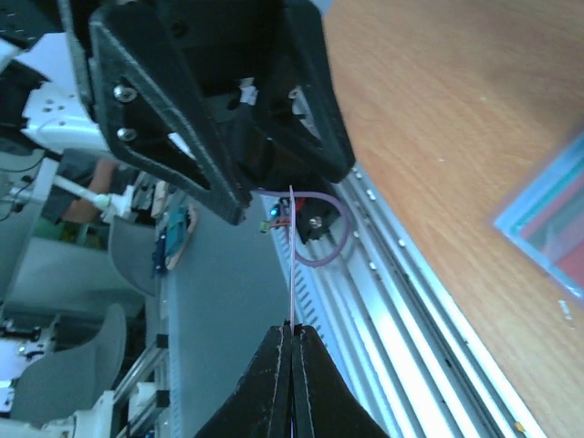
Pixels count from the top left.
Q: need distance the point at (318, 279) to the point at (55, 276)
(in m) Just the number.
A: 2.997
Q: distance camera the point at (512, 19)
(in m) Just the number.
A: 0.301
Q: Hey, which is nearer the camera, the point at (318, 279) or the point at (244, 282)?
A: point at (318, 279)
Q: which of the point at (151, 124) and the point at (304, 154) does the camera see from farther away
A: point at (304, 154)
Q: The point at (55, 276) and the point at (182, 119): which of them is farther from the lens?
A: point at (55, 276)
